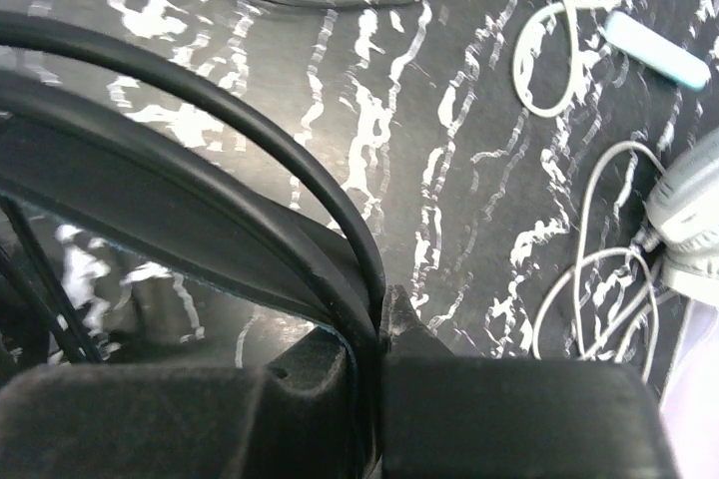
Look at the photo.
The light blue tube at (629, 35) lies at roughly 35 centimeters from the camera.
